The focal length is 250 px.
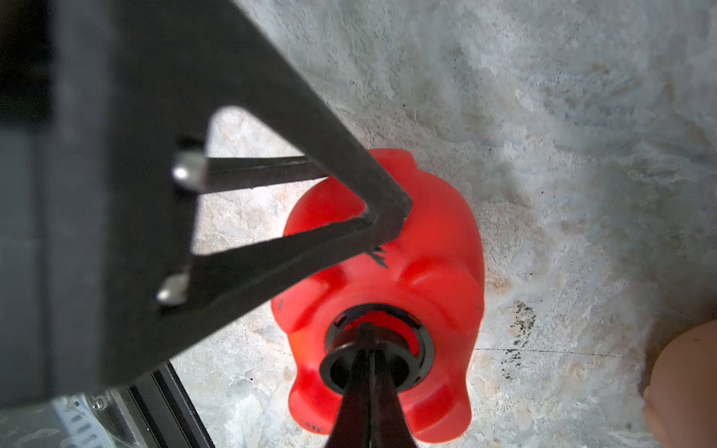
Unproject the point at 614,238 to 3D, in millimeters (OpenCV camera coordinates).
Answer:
(174, 11, 175)

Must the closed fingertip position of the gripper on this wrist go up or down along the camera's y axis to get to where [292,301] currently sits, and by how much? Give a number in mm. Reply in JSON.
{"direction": "up", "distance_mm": 22}

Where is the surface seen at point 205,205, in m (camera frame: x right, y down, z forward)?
(-0.133, -0.012, 0.211)

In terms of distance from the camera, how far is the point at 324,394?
108 millimetres

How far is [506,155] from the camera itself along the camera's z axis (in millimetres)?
178

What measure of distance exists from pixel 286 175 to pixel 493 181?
143 mm

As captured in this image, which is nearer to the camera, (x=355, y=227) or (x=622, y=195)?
(x=355, y=227)

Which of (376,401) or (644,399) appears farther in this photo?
(644,399)

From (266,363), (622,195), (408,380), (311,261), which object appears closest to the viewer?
(311,261)

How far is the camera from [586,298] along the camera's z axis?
180mm

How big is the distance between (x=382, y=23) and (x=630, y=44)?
163 mm

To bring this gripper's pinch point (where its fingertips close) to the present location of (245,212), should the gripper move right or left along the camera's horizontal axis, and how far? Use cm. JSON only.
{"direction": "left", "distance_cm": 9.8}

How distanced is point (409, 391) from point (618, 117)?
8.26 inches

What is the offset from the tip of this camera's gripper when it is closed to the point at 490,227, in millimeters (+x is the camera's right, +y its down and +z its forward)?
(91, -46, 88)

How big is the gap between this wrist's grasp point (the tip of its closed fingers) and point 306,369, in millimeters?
30

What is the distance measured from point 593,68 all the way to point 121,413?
18.48 inches

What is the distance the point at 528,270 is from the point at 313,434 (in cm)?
21.6

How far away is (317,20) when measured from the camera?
0.611 ft

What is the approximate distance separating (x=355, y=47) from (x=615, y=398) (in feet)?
1.01

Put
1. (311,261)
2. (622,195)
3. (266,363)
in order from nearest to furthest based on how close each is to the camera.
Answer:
1. (311,261)
2. (622,195)
3. (266,363)

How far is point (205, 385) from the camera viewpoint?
0.23 meters

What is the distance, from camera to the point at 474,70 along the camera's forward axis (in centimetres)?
17.6

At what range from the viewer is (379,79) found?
184 mm

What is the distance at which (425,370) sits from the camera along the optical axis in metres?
0.10

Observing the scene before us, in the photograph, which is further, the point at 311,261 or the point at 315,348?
the point at 315,348

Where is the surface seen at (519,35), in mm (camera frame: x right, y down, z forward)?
(105, -118, 171)

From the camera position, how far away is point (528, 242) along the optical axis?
0.18 m
